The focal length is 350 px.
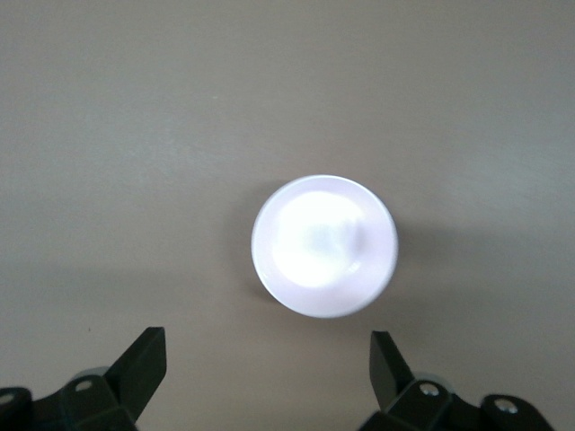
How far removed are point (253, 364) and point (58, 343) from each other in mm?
195

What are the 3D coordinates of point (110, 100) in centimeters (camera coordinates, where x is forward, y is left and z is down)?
(32.5, 17.0, -11.2)

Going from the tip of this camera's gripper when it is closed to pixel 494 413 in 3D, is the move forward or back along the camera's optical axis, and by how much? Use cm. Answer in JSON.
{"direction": "back", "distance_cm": 7.0}

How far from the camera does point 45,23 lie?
1.052 feet

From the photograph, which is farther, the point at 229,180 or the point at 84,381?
the point at 229,180

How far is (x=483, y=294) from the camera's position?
0.34 metres

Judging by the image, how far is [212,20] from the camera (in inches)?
12.59

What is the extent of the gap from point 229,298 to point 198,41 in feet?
0.80

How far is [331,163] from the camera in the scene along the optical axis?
1.084 feet

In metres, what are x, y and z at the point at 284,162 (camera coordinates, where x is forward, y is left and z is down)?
(0.330, 0.006, -0.054)

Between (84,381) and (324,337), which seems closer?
(84,381)

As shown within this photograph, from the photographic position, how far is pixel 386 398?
0.403ft

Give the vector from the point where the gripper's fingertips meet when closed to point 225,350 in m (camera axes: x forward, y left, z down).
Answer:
(0.179, 0.053, 0.068)

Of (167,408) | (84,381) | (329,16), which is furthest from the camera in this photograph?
(167,408)

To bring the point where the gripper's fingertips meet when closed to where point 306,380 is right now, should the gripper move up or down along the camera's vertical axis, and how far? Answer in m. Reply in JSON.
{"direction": "down", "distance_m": 0.098}

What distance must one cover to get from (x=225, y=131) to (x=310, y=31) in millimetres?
121

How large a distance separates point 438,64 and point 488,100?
0.06 metres

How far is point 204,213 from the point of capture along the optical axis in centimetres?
33.4

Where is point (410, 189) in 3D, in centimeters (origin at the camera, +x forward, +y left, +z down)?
(33.2, -11.4, -2.9)

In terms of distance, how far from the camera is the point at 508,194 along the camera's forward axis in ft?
1.09

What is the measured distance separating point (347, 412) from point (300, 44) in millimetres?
361

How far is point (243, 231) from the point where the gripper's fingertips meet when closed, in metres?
0.18

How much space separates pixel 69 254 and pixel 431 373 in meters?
0.38

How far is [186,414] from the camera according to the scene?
0.35 metres

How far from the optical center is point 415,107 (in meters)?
0.33

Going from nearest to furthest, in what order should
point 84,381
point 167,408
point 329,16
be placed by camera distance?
point 84,381 < point 329,16 < point 167,408
